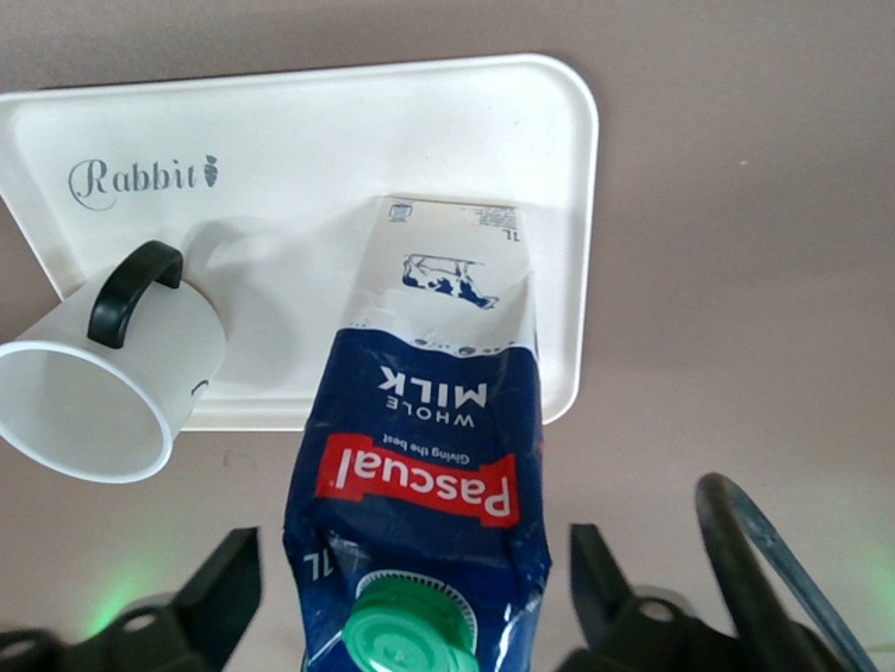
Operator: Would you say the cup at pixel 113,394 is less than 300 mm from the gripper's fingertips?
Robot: Yes
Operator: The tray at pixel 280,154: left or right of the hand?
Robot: Left
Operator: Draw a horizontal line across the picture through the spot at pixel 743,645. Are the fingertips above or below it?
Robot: Above
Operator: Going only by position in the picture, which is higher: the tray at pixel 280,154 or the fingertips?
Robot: The tray at pixel 280,154
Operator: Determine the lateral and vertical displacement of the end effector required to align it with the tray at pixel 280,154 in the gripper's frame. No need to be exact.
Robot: Left by 0.07 m / up by 0.14 m
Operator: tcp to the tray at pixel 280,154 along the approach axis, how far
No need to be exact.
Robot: 0.12 m
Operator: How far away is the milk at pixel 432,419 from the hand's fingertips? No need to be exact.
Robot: 0.04 m
